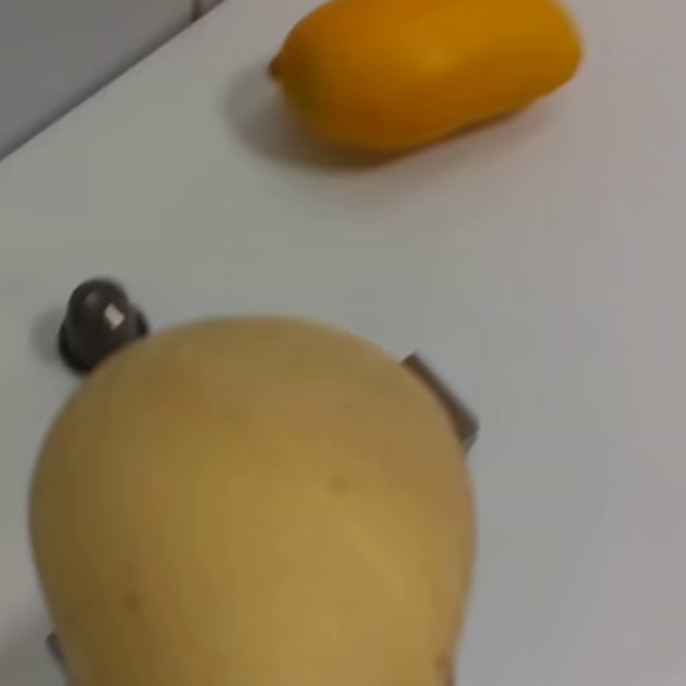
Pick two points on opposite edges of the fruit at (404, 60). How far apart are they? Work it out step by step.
Physical span ≈ 10.9 cm
Endpoints: (289, 103), (559, 3)
Span in pixels = √((559 − 289)² + (103 − 3)²) = 288 px
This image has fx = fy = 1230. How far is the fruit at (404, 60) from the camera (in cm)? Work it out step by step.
Distance from the camera = focal length × physical span / span in pixels = 1230 × 10.9 / 288 = 46.6 cm
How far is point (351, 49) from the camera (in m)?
0.444
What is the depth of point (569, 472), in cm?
43.9
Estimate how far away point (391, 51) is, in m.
0.443
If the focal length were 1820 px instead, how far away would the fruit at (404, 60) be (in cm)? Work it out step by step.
Distance from the camera = focal length × physical span / span in pixels = 1820 × 10.9 / 288 = 68.9 cm
